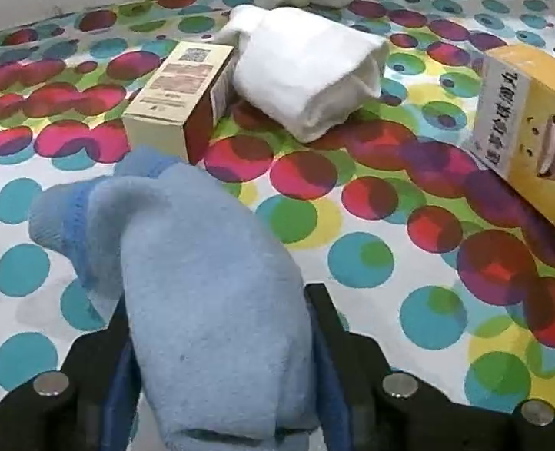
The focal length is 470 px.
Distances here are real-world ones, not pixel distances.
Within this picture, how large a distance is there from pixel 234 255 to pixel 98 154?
0.432 ft

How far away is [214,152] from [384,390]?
0.486 ft

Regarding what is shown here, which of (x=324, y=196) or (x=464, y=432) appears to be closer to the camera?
(x=464, y=432)

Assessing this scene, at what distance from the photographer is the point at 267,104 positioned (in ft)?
0.661

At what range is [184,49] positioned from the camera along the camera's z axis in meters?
0.211

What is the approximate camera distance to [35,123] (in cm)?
21.9

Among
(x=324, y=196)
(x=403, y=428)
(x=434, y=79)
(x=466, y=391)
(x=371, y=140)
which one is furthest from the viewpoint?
(x=434, y=79)

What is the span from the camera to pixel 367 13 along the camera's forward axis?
0.294m

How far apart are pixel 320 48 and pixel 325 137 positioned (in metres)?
0.041

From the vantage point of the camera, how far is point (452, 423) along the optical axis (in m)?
0.071

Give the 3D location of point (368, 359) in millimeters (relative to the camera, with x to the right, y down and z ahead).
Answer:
(18, 27, 89)

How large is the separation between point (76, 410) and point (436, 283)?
0.129 metres

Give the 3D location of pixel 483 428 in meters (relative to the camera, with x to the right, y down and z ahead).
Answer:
(0.038, 0.038, 0.075)

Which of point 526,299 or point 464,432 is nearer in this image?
point 464,432

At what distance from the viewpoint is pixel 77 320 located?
0.498 feet

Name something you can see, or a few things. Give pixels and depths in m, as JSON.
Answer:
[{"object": "rolled white sock", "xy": [310, 76], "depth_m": 0.188}, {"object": "dotted tablecloth", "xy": [2, 191], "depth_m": 0.188}, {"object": "rolled light-blue sock", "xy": [210, 299], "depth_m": 0.095}, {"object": "small brown-and-cream box", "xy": [179, 99], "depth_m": 0.184}]

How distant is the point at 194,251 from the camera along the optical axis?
10.3cm

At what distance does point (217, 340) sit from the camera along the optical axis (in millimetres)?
90
